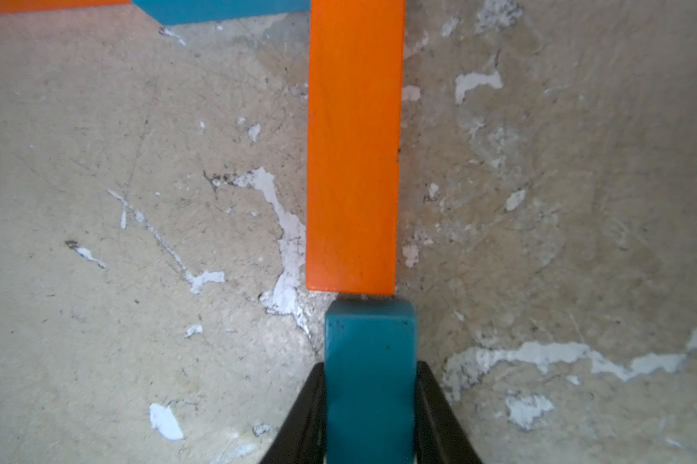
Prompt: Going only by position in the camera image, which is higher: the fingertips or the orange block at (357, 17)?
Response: the orange block at (357, 17)

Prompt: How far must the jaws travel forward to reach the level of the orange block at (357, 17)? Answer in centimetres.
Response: 3.4 cm

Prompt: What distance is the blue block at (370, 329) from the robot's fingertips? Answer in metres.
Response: 0.024 m

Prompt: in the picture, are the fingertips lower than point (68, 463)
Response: no

